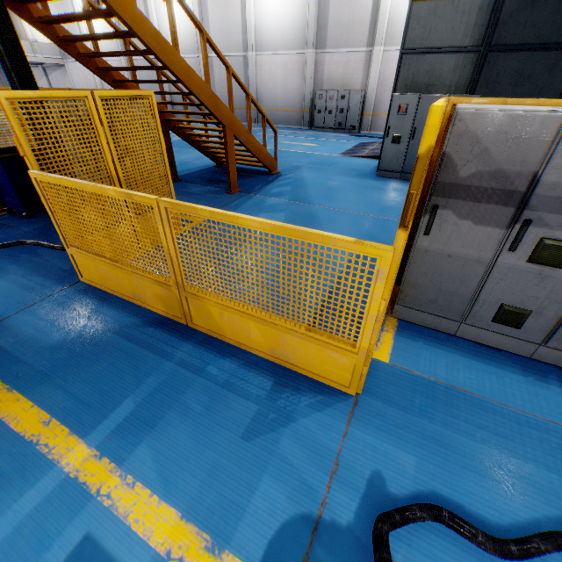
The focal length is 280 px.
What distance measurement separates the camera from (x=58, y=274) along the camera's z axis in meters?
4.15

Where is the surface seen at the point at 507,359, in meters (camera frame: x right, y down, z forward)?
(2.37, 0.82, 2.93)

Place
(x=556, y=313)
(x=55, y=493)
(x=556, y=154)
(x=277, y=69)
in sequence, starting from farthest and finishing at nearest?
(x=277, y=69) → (x=556, y=313) → (x=556, y=154) → (x=55, y=493)

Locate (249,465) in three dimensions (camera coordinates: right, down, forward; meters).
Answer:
(-0.23, 1.37, 2.08)

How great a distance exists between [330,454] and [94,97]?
477 centimetres

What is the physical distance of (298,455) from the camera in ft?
7.04

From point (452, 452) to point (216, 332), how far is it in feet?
7.81

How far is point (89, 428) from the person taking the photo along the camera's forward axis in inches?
90.3

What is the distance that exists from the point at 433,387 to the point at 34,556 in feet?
10.2

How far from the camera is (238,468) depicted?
6.79 ft

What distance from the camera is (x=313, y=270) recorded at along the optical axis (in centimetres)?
430

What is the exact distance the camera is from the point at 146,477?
2016 mm

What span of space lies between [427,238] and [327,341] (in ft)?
4.80

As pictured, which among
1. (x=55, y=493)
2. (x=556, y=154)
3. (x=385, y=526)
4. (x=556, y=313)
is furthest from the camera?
(x=556, y=313)

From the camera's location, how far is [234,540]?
5.71 ft

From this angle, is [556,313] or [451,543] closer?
[451,543]

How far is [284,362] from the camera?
9.18 feet

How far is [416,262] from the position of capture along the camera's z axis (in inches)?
116

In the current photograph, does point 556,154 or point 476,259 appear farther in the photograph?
point 476,259

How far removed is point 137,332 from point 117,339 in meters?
0.21

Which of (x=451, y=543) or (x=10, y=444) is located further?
(x=10, y=444)

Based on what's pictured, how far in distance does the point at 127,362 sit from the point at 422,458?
278cm

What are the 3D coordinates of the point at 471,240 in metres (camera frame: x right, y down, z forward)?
(1.77, -0.38, 2.62)
